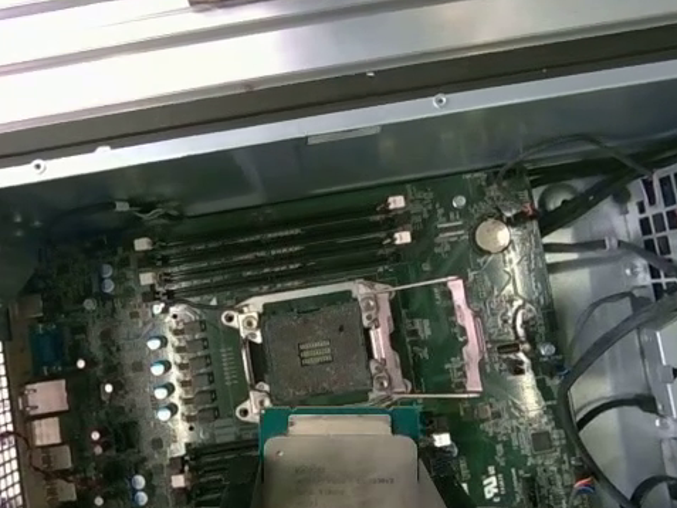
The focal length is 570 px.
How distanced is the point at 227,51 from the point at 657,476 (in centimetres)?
36.5

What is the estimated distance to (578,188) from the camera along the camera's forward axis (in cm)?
36.1

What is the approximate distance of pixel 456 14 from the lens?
0.374m

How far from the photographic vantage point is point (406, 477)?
0.507 feet

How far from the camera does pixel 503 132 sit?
0.267m

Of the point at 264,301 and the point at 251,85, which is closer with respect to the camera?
the point at 264,301

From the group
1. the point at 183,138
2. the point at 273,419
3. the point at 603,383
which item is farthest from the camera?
the point at 603,383

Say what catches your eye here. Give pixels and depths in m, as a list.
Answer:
- chip (338, 504): 0.153 m
- socket (312, 346): 0.327 m

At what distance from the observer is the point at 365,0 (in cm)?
37.6

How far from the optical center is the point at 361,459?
0.154 metres

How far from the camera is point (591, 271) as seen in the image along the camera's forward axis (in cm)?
35.6

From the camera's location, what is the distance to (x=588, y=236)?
0.361m

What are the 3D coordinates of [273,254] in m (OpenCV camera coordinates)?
(-0.039, 0.001, 0.333)

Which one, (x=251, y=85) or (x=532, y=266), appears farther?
(x=251, y=85)

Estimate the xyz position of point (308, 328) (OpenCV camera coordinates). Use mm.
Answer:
(-18, 44, 328)

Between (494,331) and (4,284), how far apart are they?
26.5cm

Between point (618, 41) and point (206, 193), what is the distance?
0.671 feet

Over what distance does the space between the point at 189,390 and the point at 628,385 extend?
264 millimetres
